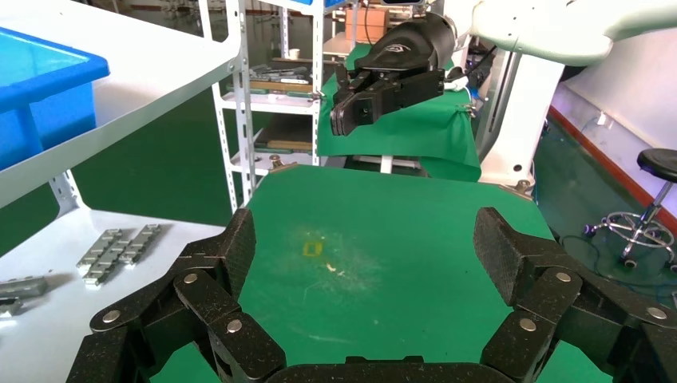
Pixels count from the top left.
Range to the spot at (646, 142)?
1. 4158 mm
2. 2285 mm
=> 2.
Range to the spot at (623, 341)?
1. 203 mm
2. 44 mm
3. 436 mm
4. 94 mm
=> 4.
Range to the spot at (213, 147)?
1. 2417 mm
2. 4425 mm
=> 1.
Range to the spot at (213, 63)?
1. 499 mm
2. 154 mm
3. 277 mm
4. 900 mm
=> 1.
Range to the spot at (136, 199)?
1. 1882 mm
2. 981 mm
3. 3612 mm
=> 1.
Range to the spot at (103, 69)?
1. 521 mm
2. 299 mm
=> 2.
